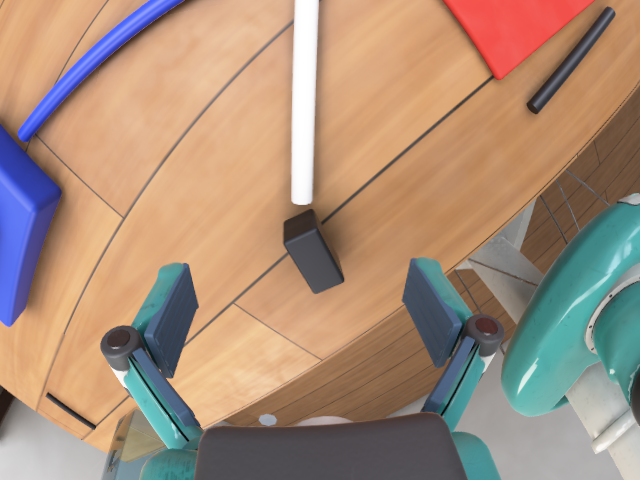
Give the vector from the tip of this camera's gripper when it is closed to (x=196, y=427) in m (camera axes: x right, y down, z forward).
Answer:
(-0.025, 0.031, -0.067)

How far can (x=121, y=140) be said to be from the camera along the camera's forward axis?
0.667ft

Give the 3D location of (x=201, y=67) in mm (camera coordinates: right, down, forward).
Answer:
(-85, -123, 186)

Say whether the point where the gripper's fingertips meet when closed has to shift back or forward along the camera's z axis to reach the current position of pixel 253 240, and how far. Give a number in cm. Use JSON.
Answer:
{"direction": "forward", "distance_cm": 12.3}

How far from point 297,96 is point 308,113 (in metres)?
0.01

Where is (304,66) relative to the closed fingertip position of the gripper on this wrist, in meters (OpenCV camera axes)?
(-0.002, -0.132, 0.045)

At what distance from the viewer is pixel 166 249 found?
10.00 inches

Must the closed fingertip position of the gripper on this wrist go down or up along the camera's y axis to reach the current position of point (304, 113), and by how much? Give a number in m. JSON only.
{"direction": "up", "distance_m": 0.104}

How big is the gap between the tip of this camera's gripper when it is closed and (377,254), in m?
0.15

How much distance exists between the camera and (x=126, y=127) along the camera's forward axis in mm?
199

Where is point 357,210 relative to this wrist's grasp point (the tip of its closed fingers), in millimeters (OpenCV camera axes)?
(39, -43, 118)

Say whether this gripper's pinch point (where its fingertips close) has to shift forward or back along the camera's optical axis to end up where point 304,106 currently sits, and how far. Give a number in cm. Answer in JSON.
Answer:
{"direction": "forward", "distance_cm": 5.9}

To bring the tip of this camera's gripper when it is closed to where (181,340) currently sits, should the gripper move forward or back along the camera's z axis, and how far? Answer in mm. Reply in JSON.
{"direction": "back", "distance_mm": 26}

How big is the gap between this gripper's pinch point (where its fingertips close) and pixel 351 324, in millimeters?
198

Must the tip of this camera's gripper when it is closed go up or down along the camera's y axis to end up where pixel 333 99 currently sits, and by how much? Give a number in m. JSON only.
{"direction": "up", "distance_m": 0.121}

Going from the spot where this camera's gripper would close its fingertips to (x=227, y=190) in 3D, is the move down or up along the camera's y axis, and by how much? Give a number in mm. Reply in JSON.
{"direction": "up", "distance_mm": 58}

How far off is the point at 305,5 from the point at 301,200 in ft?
0.46

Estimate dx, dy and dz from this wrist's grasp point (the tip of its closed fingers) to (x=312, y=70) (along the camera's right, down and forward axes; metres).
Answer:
(0.004, -0.131, 0.049)

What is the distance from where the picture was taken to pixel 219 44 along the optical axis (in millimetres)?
180
